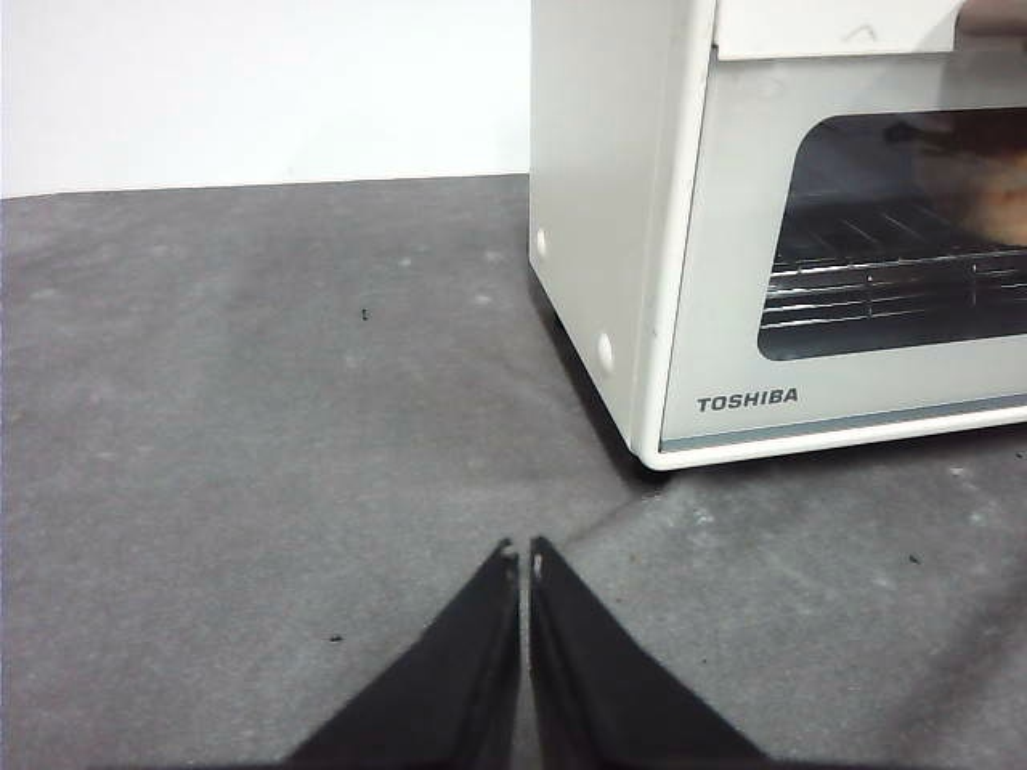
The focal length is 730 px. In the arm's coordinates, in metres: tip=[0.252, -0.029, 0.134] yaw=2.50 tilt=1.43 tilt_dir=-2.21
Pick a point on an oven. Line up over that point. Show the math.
Oven: pixel (771, 241)
Spot straight below the gripper: below the image
Offset right in the image ≈ 0.082 m
Offset up in the image ≈ 0.132 m
Image right, in the arm's axes = (cos(yaw), sin(yaw)) = (cos(2.50), sin(2.50)) = (-0.801, 0.598)
Image up, in the arm's axes = (-sin(yaw), cos(yaw)) = (-0.598, -0.801)
Move = offset right * image right + offset up * image up = 0.082 * (-0.801, 0.598) + 0.132 * (-0.598, -0.801) = (-0.145, -0.057) m
Goal = tip + move = (0.252, -0.029) + (-0.145, -0.057) = (0.107, -0.086) m
Distance to move = sqrt((-0.145)^2 + (-0.057)^2) = 0.156 m
Lined up before moving (within 0.02 m)? 0.156 >= 0.02, so no
